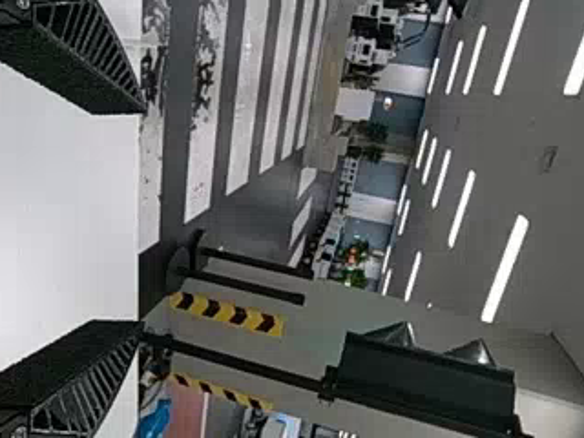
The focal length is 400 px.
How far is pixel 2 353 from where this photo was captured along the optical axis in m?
0.449

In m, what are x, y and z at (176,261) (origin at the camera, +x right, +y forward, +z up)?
(-0.756, 2.568, -0.279)

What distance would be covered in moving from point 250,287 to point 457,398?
131.4cm

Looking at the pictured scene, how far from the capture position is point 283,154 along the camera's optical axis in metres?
5.090

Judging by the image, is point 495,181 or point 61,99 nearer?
point 61,99

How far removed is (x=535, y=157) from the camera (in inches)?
154.94

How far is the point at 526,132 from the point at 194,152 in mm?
3689

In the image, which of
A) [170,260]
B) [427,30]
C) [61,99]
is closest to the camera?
[61,99]

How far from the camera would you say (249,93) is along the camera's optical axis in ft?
10.881

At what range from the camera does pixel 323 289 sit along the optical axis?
3.125 m

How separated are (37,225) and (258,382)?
8.144ft

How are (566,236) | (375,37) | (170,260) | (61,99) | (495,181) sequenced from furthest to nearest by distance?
(375,37), (495,181), (566,236), (170,260), (61,99)

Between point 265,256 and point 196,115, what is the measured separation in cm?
319.0

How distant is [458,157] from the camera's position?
7.196 meters

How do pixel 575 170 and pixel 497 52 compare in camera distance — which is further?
pixel 497 52

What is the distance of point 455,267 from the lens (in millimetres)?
5874

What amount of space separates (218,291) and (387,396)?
1.467 m

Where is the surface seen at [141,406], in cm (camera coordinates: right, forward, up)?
(-94.6, 246.2, -117.7)

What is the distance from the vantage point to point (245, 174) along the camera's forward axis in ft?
12.241

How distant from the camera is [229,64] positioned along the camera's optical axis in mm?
2785

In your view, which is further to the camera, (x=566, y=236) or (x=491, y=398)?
(x=566, y=236)

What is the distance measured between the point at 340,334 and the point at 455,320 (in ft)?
3.235

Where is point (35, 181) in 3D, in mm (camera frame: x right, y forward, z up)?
(-291, 442, 43)
